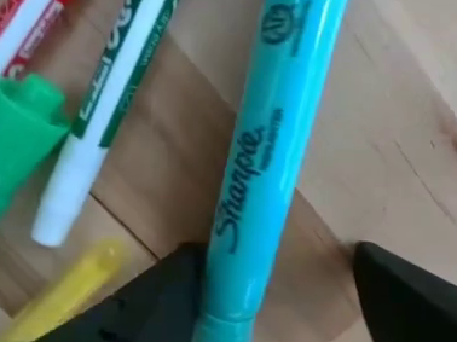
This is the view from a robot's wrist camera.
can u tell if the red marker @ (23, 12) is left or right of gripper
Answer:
left
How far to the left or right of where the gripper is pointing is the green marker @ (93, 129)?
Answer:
44 millimetres left
